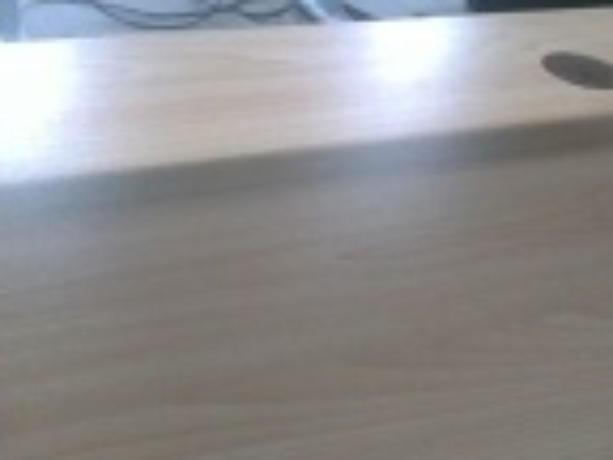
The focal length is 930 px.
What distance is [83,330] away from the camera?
260mm

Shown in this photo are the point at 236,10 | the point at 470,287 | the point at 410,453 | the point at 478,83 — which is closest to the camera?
the point at 410,453

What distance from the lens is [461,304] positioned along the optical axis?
29.4 cm

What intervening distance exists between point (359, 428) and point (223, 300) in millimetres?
63

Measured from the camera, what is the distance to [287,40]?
0.455 meters

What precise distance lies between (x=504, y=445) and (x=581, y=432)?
24 millimetres

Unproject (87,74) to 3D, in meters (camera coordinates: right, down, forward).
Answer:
(-0.093, -0.065, 0.396)

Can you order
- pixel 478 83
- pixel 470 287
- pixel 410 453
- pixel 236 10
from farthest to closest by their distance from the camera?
pixel 236 10
pixel 478 83
pixel 470 287
pixel 410 453

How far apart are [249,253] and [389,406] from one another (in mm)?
78

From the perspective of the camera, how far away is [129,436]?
22.8cm

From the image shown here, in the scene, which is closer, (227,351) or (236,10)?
(227,351)

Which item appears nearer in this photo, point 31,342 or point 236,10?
point 31,342

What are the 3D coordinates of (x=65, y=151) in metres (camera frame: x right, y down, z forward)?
(-0.088, -0.029, 0.342)

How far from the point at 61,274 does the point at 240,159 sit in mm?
96

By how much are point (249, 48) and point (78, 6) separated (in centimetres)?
181.4

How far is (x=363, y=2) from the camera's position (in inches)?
92.58

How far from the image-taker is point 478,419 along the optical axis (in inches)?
9.80

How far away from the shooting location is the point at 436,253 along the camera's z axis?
0.317 m

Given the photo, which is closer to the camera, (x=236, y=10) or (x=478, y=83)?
(x=478, y=83)

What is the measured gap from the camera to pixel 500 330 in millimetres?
285

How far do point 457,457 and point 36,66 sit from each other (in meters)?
0.255

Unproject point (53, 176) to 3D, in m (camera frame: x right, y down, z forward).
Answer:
(-0.089, -0.018, 0.326)

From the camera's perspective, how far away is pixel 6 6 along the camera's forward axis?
1856mm
